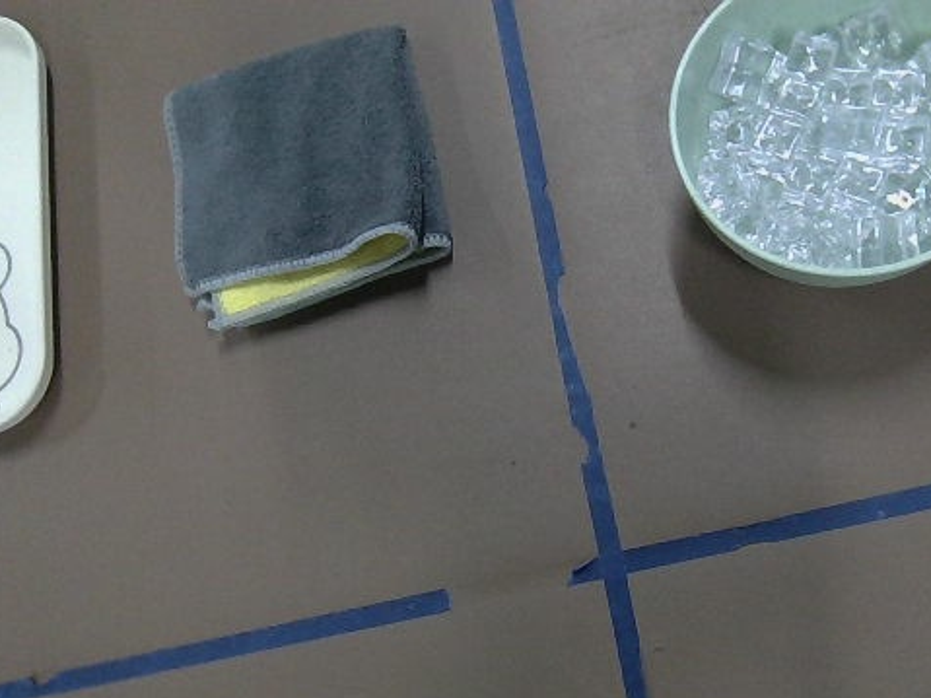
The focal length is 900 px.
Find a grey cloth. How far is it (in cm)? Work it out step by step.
Location: (302, 150)
Opposite edges: (178, 209), (432, 145)
Size in pixels = √((432 - 178)² + (209 - 145)²) = 262 px
Real size ≈ 12.4 cm
Distance = focal length × real size / size in pixels = 900 × 12.4 / 262 = 42.6 cm
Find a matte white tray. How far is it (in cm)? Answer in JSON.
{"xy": [4, 345], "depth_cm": 43.5}
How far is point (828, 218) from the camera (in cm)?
35.5
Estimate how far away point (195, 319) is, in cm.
42.6
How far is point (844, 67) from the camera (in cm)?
36.4
